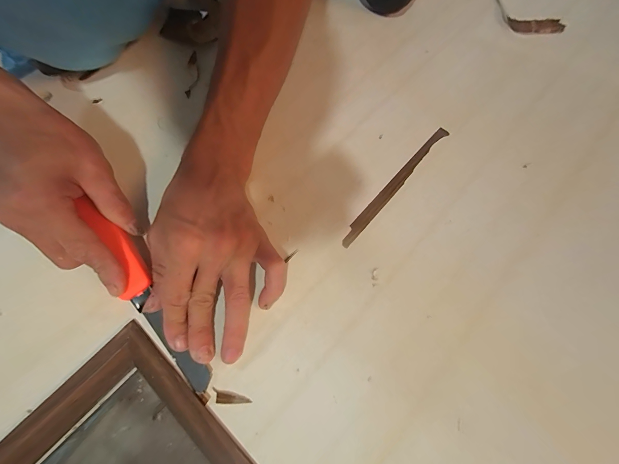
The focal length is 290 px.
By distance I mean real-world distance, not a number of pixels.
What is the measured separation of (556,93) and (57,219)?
1.576 ft

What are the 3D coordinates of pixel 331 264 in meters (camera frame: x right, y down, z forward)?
(0.019, 0.028, 0.249)

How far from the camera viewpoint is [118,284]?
217mm

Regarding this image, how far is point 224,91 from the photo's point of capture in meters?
0.229

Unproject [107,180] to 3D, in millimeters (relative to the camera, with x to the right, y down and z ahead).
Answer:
(-159, -40, 228)

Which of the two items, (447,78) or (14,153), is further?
(447,78)

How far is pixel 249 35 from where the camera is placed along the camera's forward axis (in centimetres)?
22.6

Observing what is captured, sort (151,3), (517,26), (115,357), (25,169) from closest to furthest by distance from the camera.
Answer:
(25,169) < (115,357) < (151,3) < (517,26)

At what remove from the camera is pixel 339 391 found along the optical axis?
21.1cm

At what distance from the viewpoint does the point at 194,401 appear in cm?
20.8

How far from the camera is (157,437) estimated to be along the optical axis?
898mm

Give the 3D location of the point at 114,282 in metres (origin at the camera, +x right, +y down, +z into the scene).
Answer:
(-0.144, 0.037, 0.215)

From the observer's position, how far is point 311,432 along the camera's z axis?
20.0cm

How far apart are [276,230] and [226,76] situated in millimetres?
131

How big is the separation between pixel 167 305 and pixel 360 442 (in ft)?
0.544

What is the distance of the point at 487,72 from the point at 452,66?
0.125ft

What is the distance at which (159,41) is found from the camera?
358mm

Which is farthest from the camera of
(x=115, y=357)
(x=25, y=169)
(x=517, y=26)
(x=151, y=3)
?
(x=517, y=26)

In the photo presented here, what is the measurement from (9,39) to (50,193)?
15.1cm

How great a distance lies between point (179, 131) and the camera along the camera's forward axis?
30.5 cm

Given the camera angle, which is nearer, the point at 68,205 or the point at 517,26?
the point at 68,205

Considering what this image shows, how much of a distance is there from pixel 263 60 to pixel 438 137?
0.188 m

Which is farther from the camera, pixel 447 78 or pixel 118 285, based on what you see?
pixel 447 78
